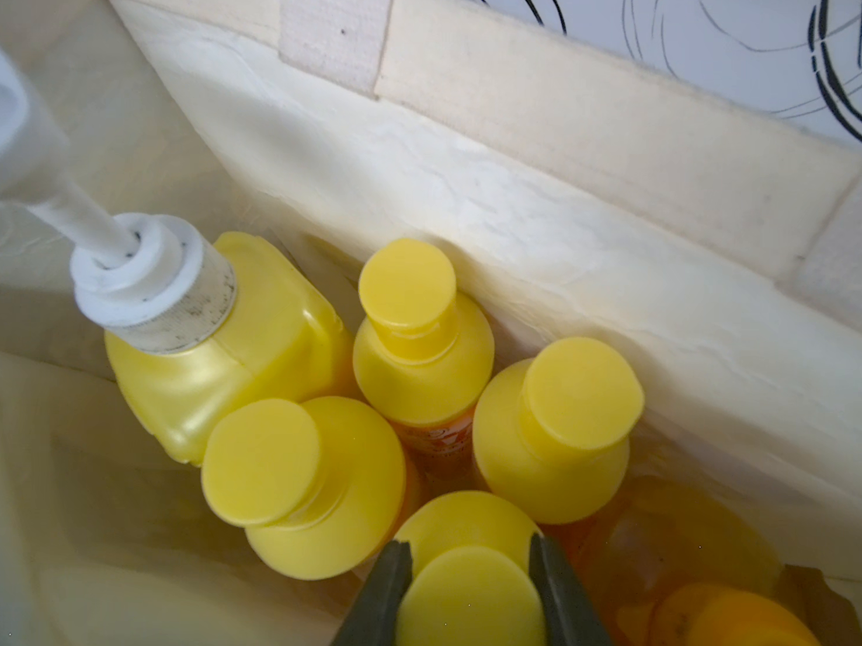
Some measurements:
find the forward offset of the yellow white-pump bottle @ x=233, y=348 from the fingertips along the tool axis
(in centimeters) approx. 4.6 cm
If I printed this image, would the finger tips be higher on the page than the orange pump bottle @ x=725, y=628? yes
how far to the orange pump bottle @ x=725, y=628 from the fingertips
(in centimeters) approx. 5.8 cm
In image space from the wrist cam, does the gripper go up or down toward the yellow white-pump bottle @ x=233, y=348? up
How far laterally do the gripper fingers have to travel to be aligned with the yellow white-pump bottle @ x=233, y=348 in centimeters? 7.5 cm left
